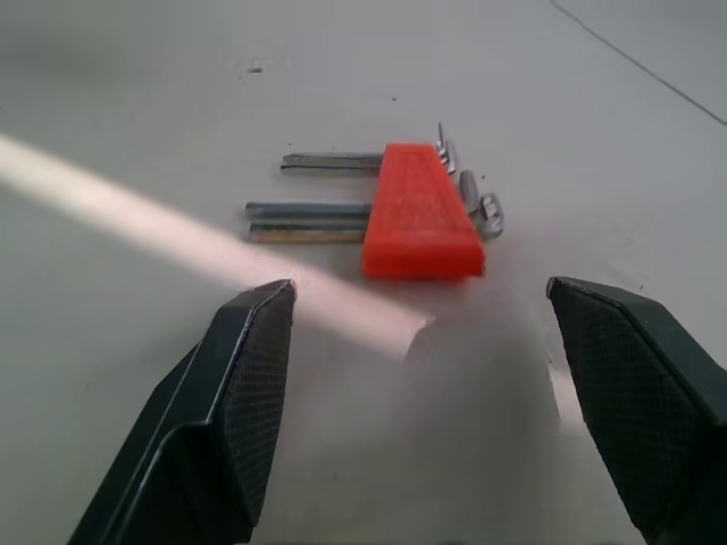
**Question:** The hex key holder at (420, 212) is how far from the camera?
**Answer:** 0.108 metres

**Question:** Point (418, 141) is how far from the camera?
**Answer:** 0.143 metres

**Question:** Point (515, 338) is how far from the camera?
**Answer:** 0.103 metres

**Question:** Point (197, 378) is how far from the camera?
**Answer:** 0.062 metres

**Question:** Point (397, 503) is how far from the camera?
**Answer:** 0.080 metres

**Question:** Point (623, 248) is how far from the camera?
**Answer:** 0.119 metres

